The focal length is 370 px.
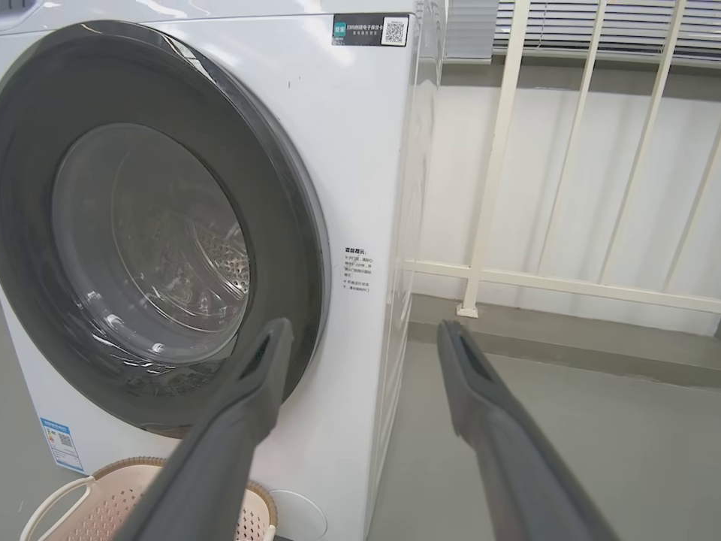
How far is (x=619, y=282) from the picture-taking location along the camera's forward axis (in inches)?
51.24

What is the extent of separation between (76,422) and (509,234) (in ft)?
4.419

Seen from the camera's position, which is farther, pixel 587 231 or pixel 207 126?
pixel 587 231

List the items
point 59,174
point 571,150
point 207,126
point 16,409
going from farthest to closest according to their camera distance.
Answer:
point 571,150 > point 16,409 > point 59,174 > point 207,126

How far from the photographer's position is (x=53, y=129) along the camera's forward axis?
0.421 metres

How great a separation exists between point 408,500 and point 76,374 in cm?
59.9

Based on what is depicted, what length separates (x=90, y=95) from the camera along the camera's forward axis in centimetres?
39.0

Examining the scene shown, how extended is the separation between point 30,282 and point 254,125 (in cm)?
41.8

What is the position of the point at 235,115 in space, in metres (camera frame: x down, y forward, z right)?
(-0.138, 0.336, -0.112)

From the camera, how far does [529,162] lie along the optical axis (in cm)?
130.4

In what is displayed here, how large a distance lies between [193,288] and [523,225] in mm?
1193

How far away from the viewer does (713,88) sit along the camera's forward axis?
3.673 ft

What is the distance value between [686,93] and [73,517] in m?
1.785

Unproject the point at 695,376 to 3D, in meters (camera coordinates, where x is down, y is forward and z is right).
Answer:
(0.324, 1.109, 1.033)

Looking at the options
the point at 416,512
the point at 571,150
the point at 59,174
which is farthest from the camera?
the point at 571,150

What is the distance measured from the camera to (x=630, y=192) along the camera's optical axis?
1.149 metres

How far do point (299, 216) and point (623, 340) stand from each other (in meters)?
1.339

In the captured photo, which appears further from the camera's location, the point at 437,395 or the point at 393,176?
the point at 437,395

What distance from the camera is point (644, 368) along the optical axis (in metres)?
1.139

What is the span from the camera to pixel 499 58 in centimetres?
122.0

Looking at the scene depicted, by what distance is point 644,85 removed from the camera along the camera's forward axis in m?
1.175

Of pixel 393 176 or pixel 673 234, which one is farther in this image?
pixel 673 234

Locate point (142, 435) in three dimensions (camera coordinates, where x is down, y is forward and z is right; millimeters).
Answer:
(265, 560, -352)
